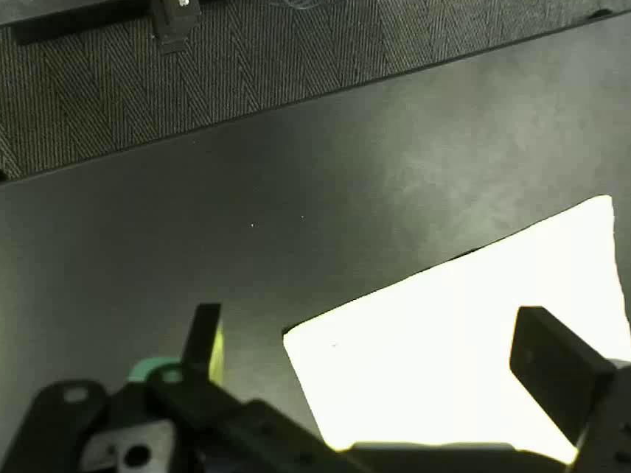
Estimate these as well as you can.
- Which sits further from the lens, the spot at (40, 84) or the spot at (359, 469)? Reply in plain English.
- Of the spot at (359, 469) and the spot at (40, 84), the camera is farther from the spot at (40, 84).
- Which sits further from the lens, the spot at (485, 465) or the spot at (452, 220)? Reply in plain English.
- Of the spot at (452, 220) and the spot at (485, 465), the camera is farther from the spot at (452, 220).
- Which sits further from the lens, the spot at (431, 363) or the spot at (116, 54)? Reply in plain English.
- Of the spot at (116, 54) and the spot at (431, 363), the camera is farther from the spot at (116, 54).
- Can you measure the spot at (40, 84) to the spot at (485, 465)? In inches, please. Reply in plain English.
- The straight-line distance between the spot at (40, 84) and the spot at (485, 465) is 43.6 inches.
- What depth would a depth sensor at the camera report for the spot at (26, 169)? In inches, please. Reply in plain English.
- Looking through the camera, the spot at (26, 169) is about 40.3 inches away.
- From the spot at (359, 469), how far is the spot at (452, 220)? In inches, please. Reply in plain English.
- Between the spot at (359, 469) and the spot at (452, 220), the distance is 18.5 inches.
